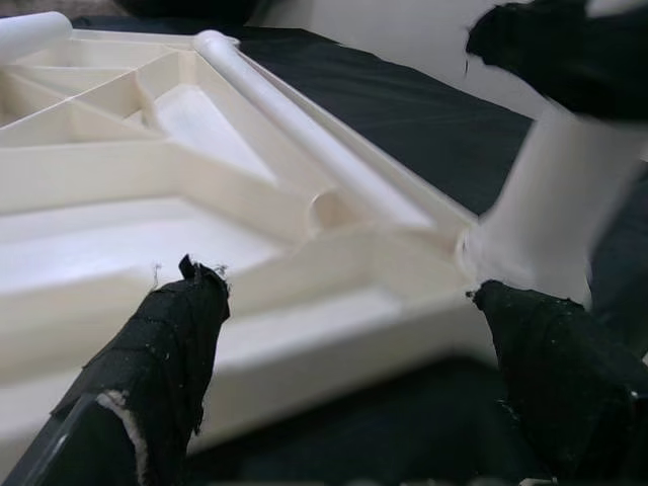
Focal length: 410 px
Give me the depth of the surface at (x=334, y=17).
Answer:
Roughly 84.2 centimeters.
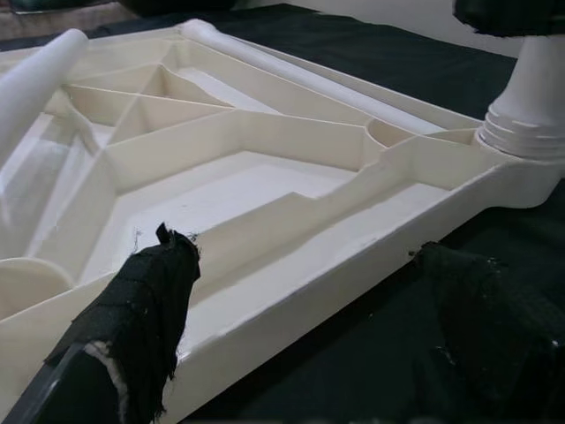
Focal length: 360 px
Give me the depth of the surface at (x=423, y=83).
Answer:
Roughly 38.9 centimeters.
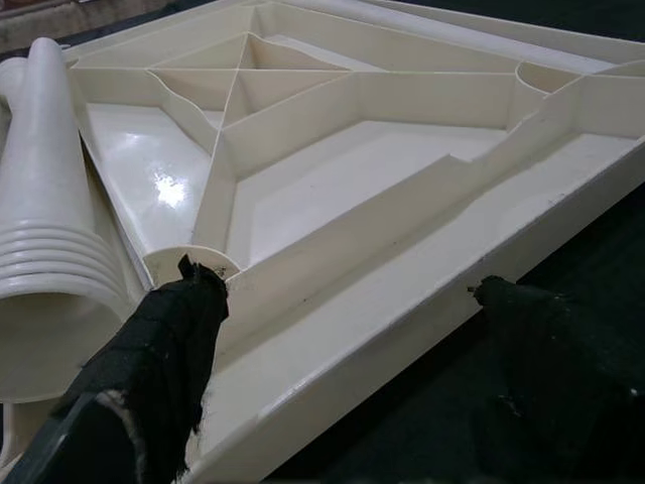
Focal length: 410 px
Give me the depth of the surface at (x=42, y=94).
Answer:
Roughly 22.7 centimeters.
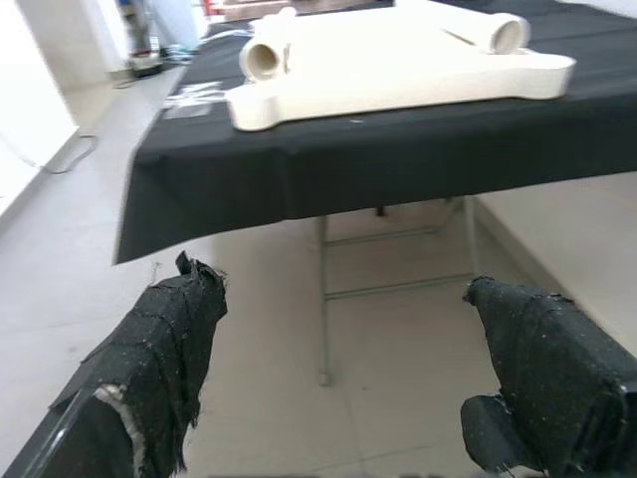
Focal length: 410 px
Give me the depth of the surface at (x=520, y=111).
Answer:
Roughly 46.0 centimeters.
